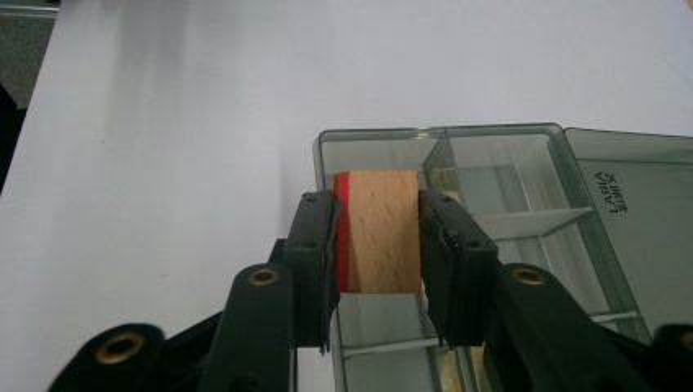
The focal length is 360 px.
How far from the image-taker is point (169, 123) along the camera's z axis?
0.682 ft

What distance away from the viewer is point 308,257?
0.066 meters

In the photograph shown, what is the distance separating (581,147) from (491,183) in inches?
2.16

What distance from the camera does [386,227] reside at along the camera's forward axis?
8.7 centimetres

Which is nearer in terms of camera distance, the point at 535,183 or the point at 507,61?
the point at 535,183

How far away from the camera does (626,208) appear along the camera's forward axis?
209 millimetres

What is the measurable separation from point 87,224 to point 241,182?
7.9 centimetres

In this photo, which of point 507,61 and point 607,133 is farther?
point 507,61

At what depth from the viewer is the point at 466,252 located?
2.67 inches

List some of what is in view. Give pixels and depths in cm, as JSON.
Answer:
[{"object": "red-faced wooden block", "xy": [380, 229], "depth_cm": 8.6}]

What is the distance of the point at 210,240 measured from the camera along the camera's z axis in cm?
18.4

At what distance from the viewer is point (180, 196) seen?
191 millimetres

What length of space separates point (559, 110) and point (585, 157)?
5.5 centimetres

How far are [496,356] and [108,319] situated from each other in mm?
171

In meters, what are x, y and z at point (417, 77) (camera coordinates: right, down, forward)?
(0.050, -0.082, 0.245)

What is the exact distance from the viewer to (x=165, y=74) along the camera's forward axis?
221 millimetres

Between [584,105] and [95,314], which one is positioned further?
[584,105]

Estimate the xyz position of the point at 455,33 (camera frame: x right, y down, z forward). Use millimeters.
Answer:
(83, -123, 267)
